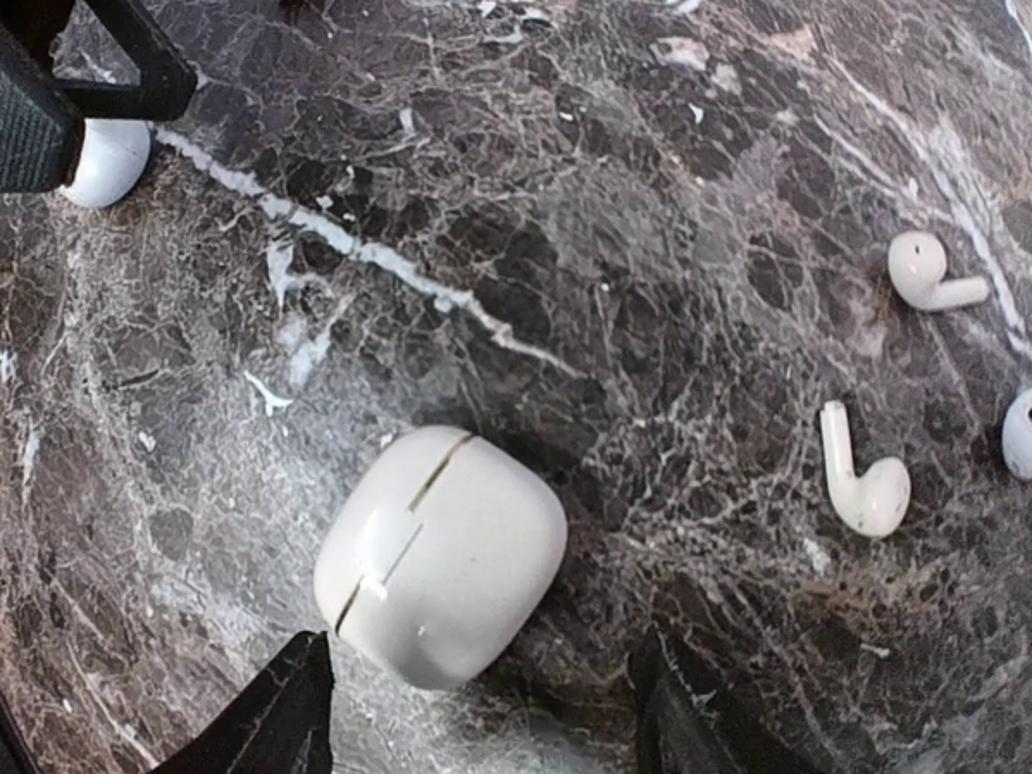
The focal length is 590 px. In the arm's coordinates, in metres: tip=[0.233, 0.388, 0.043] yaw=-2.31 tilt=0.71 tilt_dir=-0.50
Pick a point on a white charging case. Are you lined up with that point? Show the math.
White charging case: pixel (441, 550)
Where the gripper would land if lowered vertically: (496, 647)
Gap right in the image ≈ -0.010 m
Gap up in the image ≈ 0.020 m
Image right, in the arm's axes = (cos(yaw), sin(yaw)) = (cos(-2.31), sin(-2.31)) = (-0.674, -0.739)
Image up, in the arm's axes = (-sin(yaw), cos(yaw)) = (0.739, -0.674)
Move = gap right × image right + gap up × image up = -0.010 × (-0.674, -0.739) + 0.020 × (0.739, -0.674) = (0.022, -0.006) m
Goal = tip + move = (0.233, 0.388) + (0.022, -0.006) = (0.255, 0.382) m
Length of the move = √(0.022² + (-0.006)²) = 0.023 m
Lined up (within 0.02 m)? 0.023 ≥ 0.02, so no
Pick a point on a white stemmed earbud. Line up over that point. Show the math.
White stemmed earbud: pixel (116, 145)
Where the gripper would land if lowered vertically: (496, 647)
Gap right in the image ≈ -0.132 m
Gap up in the image ≈ 0.141 m
Image right, in the arm's axes = (cos(yaw), sin(yaw)) = (cos(-2.31), sin(-2.31)) = (-0.674, -0.739)
Image up, in the arm's axes = (-sin(yaw), cos(yaw)) = (0.739, -0.674)
Move = gap right × image right + gap up × image up = -0.132 × (-0.674, -0.739) + 0.141 × (0.739, -0.674) = (0.193, 0.003) m
Goal = tip + move = (0.233, 0.388) + (0.193, 0.003) = (0.426, 0.391) m
Length of the move = √(0.193² + 0.003²) = 0.193 m
Already lined up (within 0.02 m)? 0.193 ≥ 0.02, so no
